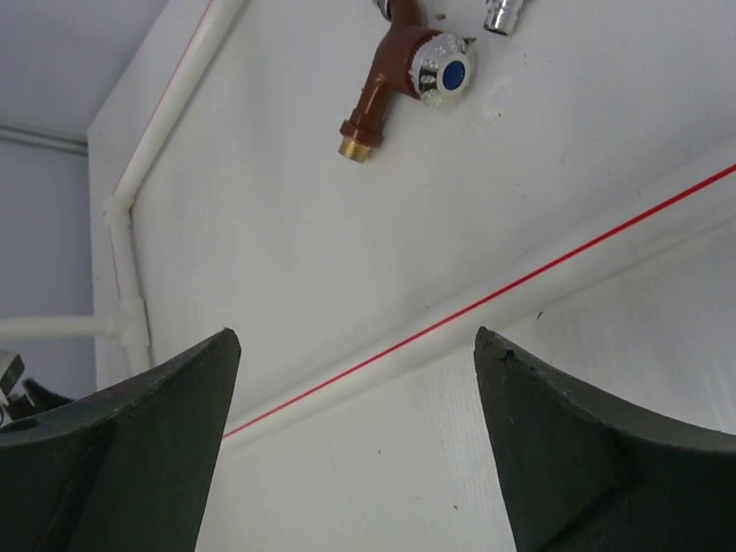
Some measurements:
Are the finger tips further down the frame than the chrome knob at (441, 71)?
yes
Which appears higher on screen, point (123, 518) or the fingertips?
the fingertips
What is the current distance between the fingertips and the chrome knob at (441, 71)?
~162 mm
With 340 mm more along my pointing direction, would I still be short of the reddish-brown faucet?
no
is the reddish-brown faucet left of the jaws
no
